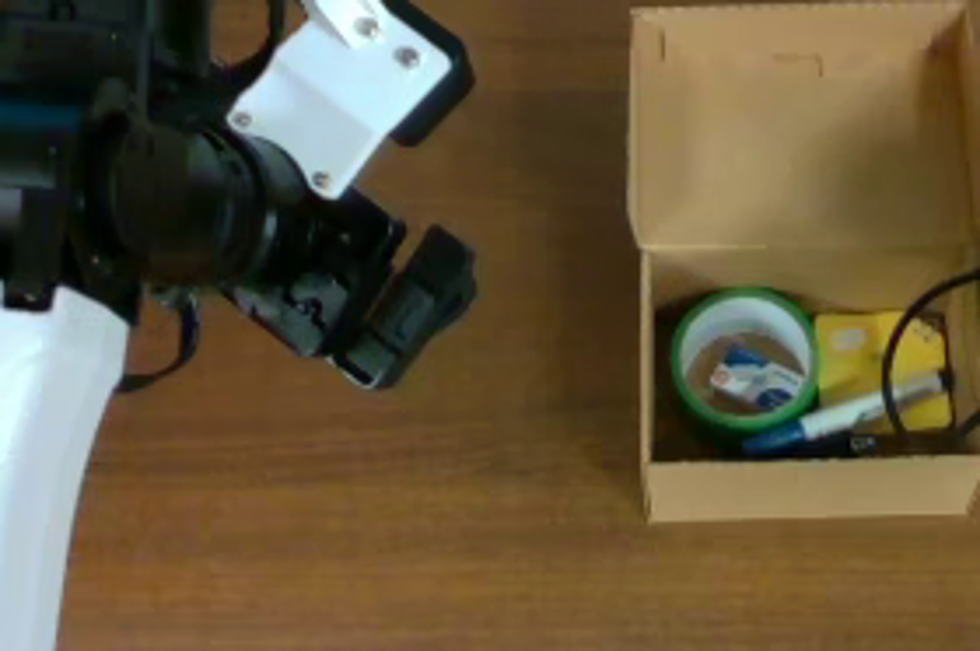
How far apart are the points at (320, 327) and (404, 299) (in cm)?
3.3
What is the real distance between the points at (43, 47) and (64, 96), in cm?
6.2
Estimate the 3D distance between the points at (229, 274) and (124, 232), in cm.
11.8
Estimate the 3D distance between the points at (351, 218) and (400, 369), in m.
0.06
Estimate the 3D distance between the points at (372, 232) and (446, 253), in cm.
3.2
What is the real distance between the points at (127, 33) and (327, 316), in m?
0.14
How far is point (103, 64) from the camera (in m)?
0.48
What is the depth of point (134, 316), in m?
0.47
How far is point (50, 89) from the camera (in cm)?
43.4
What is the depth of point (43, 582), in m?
0.43
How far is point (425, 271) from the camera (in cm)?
61.2
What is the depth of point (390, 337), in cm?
61.0
